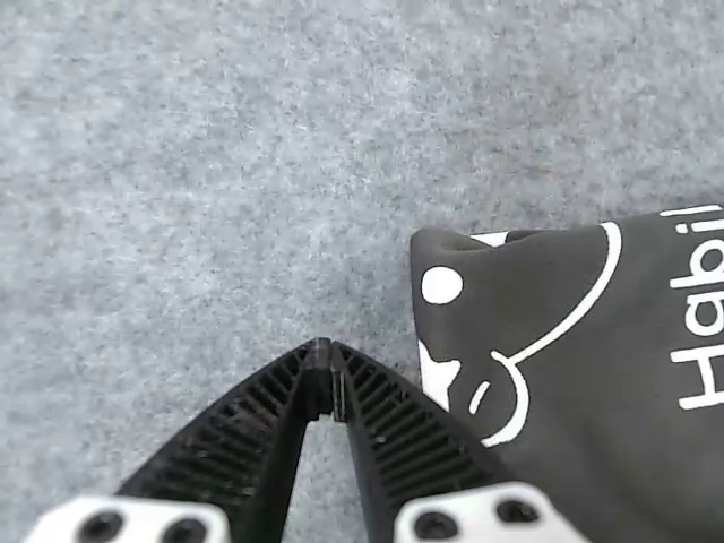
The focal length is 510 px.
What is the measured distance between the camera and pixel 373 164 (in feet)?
0.519

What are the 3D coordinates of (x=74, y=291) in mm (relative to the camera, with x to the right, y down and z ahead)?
(-76, 7, 143)

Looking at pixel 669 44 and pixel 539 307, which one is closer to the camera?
pixel 539 307

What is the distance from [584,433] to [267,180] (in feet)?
0.371

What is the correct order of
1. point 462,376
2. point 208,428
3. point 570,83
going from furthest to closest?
point 570,83, point 462,376, point 208,428

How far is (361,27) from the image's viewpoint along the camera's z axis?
165mm

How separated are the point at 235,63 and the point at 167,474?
12.1 cm

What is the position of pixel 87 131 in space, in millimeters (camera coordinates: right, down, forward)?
(-76, -39, 149)

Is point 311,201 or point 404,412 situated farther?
point 311,201

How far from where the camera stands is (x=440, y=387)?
5.42 inches

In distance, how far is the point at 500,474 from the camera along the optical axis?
8.3 cm

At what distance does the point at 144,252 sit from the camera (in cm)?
14.7

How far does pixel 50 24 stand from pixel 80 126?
0.109 ft

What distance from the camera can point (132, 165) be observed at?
150 mm

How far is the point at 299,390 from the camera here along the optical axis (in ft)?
0.364

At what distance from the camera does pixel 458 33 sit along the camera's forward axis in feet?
0.553
